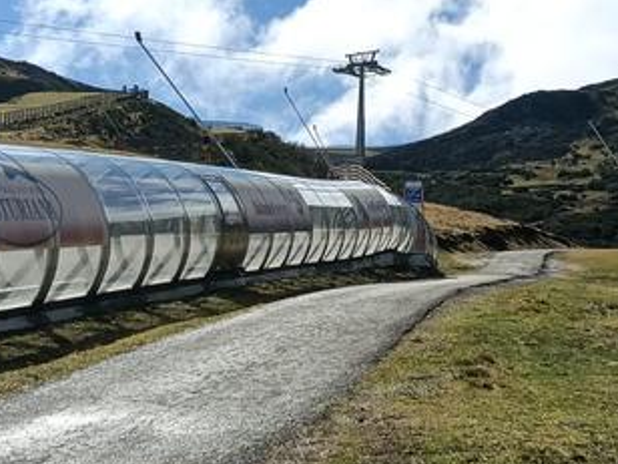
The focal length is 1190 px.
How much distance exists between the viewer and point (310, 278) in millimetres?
39202

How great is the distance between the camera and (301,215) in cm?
4102

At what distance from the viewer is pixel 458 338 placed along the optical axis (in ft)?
59.3

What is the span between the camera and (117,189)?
27.0 meters

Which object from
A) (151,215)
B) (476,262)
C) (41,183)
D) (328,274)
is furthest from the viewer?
(476,262)

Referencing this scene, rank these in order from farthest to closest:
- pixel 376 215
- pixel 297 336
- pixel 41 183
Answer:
pixel 376 215 > pixel 41 183 > pixel 297 336

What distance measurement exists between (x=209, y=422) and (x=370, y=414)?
1.58m

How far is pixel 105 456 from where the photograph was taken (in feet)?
34.3

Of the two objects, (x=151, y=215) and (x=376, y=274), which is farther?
(x=376, y=274)

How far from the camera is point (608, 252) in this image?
67.4 metres

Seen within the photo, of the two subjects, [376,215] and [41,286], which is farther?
[376,215]

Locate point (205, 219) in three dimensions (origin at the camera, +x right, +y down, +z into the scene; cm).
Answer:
(-270, -32, 3168)

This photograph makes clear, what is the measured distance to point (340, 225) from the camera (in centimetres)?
4617

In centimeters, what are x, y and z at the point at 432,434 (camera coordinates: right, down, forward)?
(108, 176, 1039)

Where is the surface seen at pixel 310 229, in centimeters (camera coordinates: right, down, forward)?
(6, -7, 4198)

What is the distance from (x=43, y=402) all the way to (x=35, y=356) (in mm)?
4658

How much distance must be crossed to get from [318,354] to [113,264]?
10.0 meters

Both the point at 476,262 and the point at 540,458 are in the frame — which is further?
the point at 476,262

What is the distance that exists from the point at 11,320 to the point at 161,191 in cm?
875

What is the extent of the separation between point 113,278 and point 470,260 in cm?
3914

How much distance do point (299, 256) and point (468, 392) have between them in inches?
1122

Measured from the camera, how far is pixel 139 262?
27.4 metres

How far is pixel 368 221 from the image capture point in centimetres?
5047
